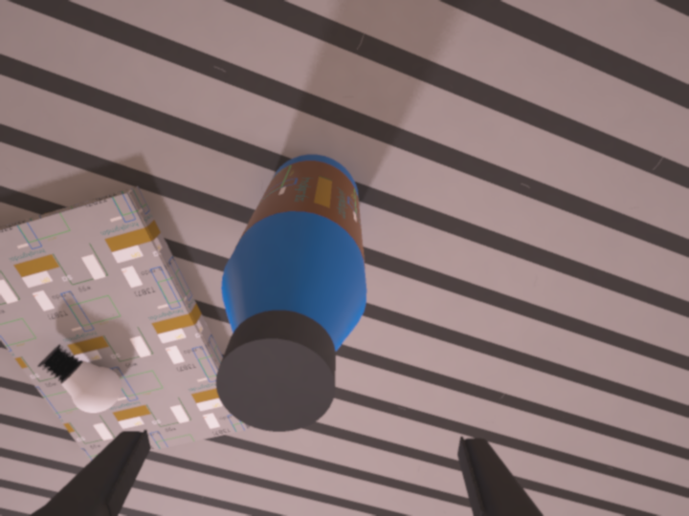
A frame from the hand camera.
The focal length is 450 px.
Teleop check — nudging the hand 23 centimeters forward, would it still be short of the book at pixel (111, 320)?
No.

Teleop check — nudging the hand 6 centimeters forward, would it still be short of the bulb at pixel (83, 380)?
Yes.

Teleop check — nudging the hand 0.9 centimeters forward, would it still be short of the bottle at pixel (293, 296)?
Yes.

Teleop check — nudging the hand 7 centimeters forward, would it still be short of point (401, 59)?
Yes.

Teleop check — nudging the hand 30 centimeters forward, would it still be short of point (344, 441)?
No.

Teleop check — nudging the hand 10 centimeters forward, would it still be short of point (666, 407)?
Yes.

